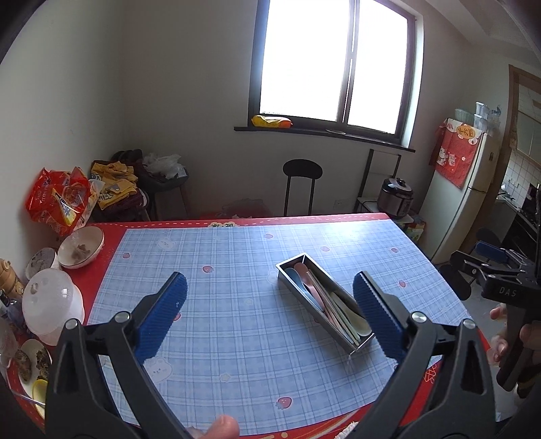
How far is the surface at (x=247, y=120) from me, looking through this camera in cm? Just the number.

120.6

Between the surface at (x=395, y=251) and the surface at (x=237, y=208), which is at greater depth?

surface at (x=237, y=208)

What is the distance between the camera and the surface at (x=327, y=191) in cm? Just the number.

160.0

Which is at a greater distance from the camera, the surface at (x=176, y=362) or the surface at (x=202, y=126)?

surface at (x=202, y=126)

